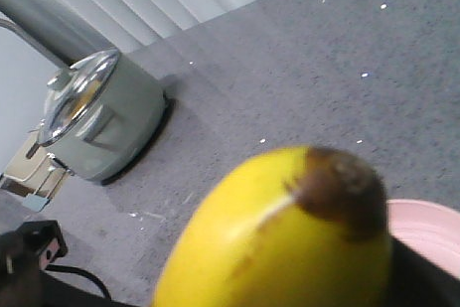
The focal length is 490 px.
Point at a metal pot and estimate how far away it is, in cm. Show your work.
Location: (105, 102)
Edge pixels: (59, 160), (136, 64)
Apparent size = √((136 - 59)² + (160 - 64)²) = 123 px
Physical size ≈ 22.6 cm
Distance from the camera = focal length × physical size / apparent size = 490 × 22.6 / 123 = 90.0 cm
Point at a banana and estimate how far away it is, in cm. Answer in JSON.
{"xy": [275, 274], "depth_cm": 7.8}
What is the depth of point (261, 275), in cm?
7.8
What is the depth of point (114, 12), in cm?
131.0
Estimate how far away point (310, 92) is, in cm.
61.7
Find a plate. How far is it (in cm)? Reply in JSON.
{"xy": [443, 234], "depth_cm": 34.9}
